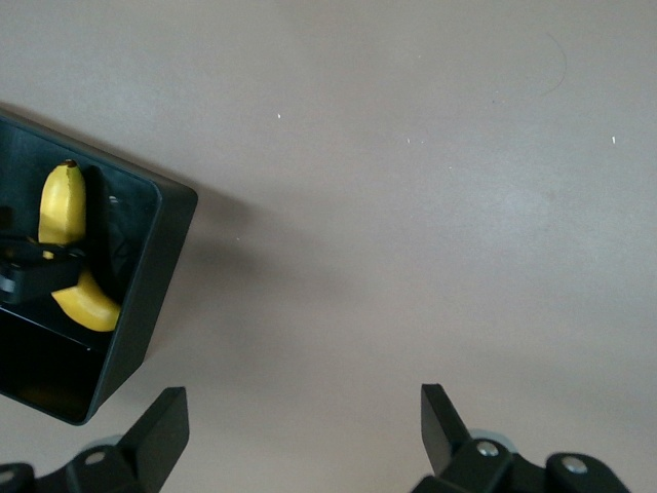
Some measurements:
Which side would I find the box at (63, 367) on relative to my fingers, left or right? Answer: Left
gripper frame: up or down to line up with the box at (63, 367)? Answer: Down
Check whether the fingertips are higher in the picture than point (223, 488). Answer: Yes
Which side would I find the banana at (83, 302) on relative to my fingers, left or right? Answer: Left
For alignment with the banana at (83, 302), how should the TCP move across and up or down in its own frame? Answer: 0.247 m left; 0.026 m down
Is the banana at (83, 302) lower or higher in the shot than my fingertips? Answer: Higher
